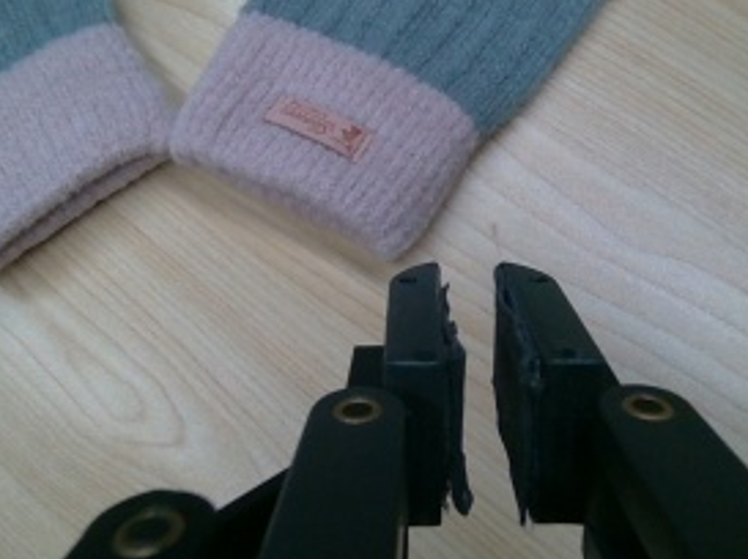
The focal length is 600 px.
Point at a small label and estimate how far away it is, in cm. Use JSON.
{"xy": [316, 124], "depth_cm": 17.3}
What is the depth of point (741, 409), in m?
0.169
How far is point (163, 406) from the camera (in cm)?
17.0
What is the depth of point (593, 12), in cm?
19.8
